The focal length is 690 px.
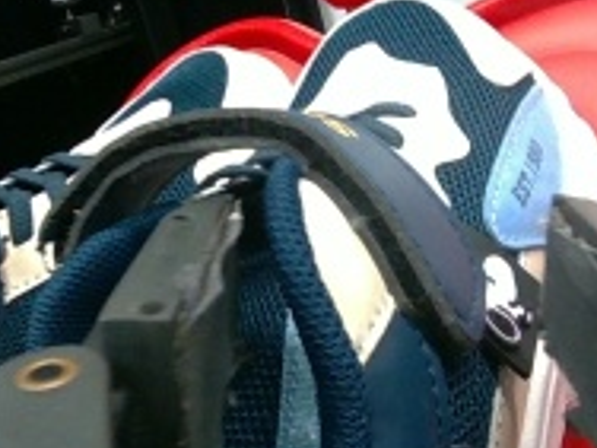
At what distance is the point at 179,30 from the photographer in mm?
1457

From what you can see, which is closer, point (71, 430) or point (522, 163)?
point (71, 430)

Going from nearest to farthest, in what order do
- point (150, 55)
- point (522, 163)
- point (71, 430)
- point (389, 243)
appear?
1. point (71, 430)
2. point (389, 243)
3. point (522, 163)
4. point (150, 55)

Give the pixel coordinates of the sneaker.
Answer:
(423, 115)

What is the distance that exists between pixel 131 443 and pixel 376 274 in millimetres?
49

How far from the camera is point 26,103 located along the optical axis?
1233 mm

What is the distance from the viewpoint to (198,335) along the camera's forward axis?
0.249ft

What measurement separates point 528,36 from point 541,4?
11 millimetres

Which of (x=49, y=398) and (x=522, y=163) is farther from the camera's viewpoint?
(x=522, y=163)

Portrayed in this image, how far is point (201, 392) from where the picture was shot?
0.256 ft

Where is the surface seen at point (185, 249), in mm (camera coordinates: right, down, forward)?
(-14, 3, 86)

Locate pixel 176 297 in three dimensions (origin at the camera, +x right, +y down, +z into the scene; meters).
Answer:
(-0.013, 0.008, 0.075)

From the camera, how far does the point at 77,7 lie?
1.295m

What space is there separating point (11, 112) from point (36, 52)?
11.5 cm

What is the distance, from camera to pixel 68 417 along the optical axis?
0.062 m

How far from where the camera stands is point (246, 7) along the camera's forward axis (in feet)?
4.568

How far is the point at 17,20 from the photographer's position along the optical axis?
1.225 metres

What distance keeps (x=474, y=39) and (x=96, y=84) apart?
1.272 m
